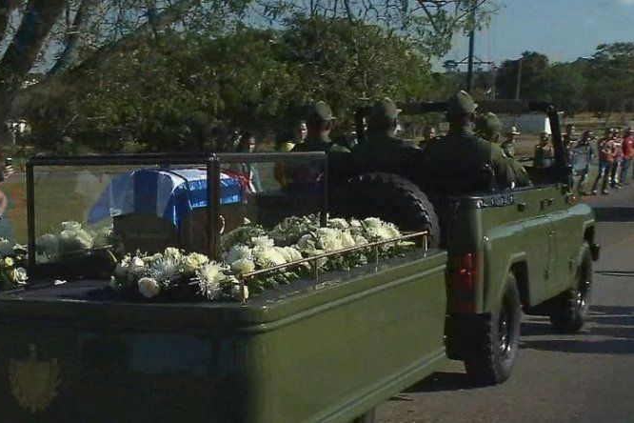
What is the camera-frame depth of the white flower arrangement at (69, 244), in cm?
582.0
